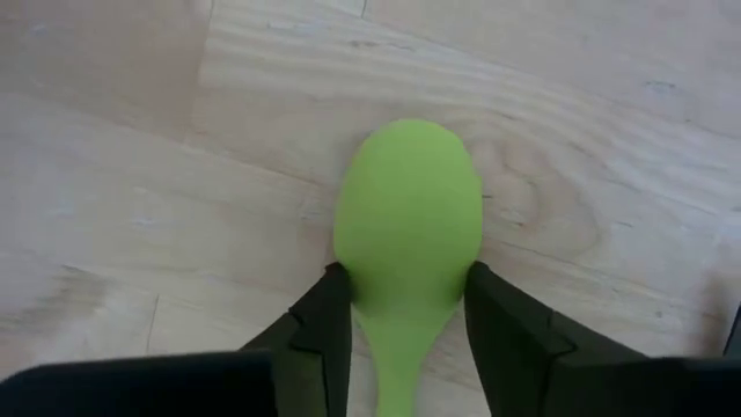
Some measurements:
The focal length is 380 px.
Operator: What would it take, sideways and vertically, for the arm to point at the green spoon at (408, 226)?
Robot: left: 0.001 m; up: 0.019 m
